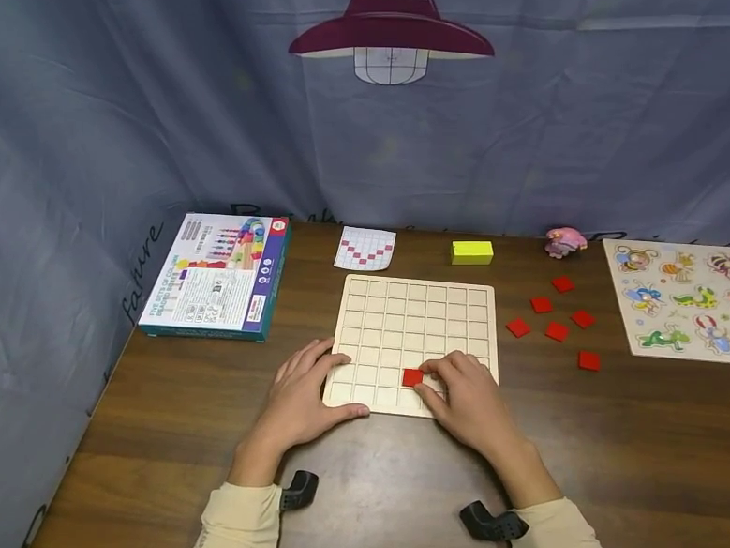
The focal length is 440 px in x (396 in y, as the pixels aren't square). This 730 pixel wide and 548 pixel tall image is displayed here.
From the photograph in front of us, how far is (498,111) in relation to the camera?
1.681 feet

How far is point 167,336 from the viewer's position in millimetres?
622

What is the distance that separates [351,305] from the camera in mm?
646

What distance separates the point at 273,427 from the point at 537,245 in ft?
1.656

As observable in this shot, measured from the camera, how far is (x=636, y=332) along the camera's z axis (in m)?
0.614

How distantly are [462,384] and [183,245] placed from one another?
18.31 inches

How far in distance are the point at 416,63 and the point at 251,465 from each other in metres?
0.499

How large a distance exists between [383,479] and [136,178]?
56.0 centimetres

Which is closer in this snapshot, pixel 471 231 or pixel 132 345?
pixel 132 345

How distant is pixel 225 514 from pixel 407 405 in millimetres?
244

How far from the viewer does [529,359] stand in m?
0.601

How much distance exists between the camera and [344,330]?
0.623 m

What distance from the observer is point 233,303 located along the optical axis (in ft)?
2.024

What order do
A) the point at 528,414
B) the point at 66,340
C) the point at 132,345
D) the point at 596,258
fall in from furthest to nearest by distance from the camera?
the point at 596,258 > the point at 132,345 > the point at 528,414 > the point at 66,340

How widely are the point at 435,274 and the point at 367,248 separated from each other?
0.121 metres

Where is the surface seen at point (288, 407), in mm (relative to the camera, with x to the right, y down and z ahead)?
(-87, 169, 502)

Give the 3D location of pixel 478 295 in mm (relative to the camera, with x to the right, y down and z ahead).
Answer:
(169, 36, 652)

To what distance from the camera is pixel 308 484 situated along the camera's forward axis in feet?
1.612

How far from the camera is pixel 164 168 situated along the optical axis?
0.657 metres

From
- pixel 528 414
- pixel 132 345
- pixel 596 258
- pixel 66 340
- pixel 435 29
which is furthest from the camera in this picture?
pixel 596 258

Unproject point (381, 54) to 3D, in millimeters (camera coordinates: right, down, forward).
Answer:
(18, -253, 462)

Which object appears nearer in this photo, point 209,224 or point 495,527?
point 495,527

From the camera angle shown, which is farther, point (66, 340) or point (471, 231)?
point (471, 231)
